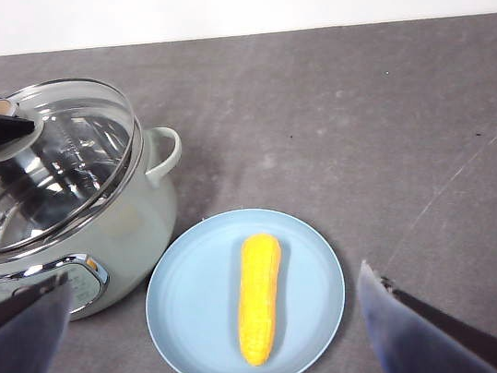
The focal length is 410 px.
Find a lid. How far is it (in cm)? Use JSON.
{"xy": [17, 195], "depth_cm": 51.0}
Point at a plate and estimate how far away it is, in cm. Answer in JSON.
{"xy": [194, 291], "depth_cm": 45.0}
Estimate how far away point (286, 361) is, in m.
0.380
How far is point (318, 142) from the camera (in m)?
0.563
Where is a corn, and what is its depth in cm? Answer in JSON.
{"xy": [261, 249], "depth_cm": 42.3}
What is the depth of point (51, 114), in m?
0.504
